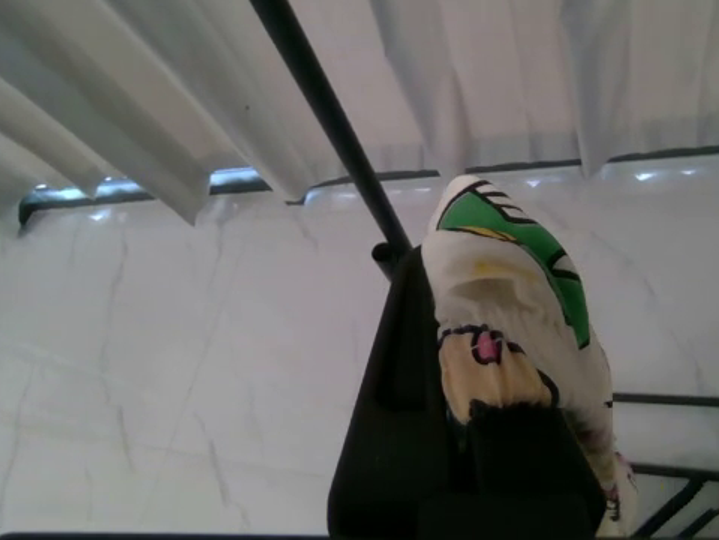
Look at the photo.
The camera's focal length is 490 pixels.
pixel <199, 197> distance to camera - 1.81 m
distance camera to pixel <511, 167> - 1.39 m
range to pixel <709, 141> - 1.17 m
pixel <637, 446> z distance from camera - 0.95 m
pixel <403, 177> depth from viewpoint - 1.53 m
